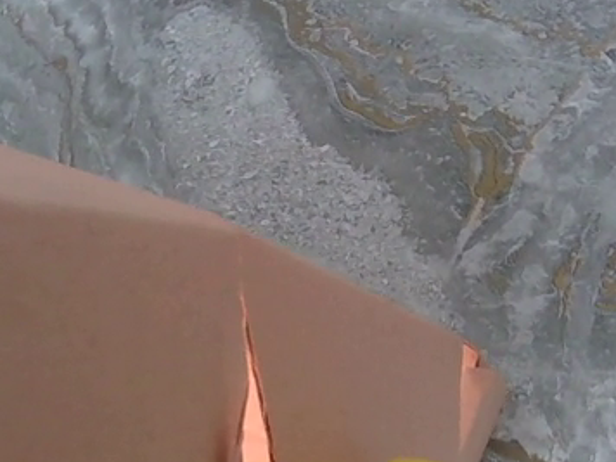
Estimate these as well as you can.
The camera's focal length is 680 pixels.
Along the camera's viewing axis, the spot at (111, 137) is 28.2 cm out.
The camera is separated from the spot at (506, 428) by 18.1 cm.
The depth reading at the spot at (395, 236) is 21.3 cm.
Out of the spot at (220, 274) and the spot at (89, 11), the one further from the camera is the spot at (89, 11).
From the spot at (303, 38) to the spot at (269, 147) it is 4.5 cm.
